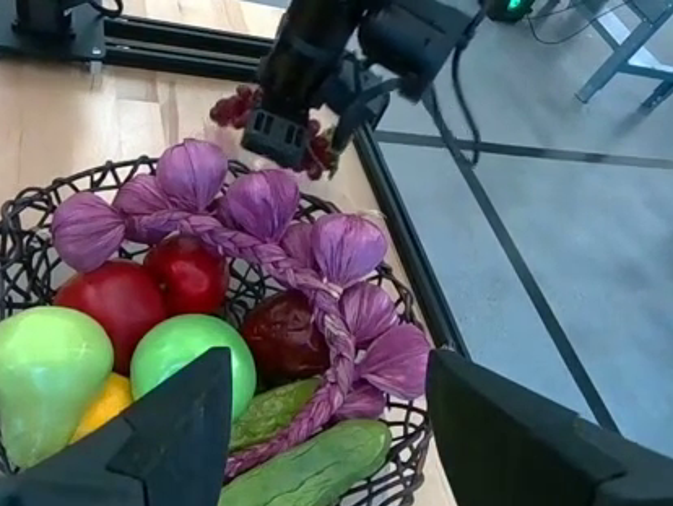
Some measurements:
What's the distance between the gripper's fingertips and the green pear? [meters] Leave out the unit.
0.232
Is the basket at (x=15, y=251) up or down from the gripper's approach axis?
down
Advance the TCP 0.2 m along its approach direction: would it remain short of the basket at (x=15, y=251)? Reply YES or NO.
YES
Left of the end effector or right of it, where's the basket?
left
